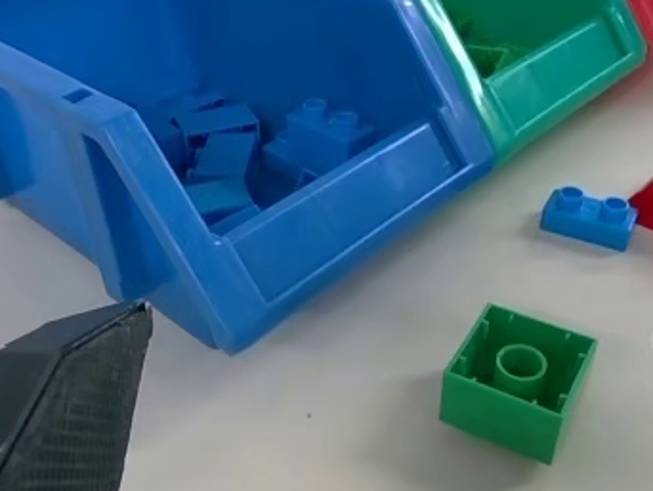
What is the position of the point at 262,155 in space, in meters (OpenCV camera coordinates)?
(-0.025, -0.035, 0.300)

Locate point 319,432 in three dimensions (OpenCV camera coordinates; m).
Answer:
(-0.002, 0.050, 0.200)

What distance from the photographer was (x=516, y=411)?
18.2 centimetres

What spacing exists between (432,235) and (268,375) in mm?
86

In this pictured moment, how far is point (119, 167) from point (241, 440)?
0.256 ft

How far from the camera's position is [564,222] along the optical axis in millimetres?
265

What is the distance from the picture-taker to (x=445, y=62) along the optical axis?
0.844 ft

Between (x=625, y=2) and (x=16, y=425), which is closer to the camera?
(x=16, y=425)

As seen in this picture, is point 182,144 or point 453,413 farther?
point 182,144

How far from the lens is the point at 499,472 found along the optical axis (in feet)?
0.610

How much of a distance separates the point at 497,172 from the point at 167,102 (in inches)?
5.61

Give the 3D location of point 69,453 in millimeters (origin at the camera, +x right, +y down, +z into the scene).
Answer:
(-25, 20, 73)

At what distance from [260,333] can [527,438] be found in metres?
0.074

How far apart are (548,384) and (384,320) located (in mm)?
58

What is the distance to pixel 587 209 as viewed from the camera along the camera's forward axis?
0.267 m

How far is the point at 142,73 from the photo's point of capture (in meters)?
0.320

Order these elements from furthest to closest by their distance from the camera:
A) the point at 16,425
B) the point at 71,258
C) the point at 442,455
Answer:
the point at 71,258 → the point at 442,455 → the point at 16,425

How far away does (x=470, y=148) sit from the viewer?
25.2cm

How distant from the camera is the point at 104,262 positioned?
22.3 centimetres

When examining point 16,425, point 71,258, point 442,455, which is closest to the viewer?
point 16,425

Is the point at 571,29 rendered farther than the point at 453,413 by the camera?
Yes

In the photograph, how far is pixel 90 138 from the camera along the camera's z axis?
202 millimetres

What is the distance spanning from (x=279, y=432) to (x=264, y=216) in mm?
59
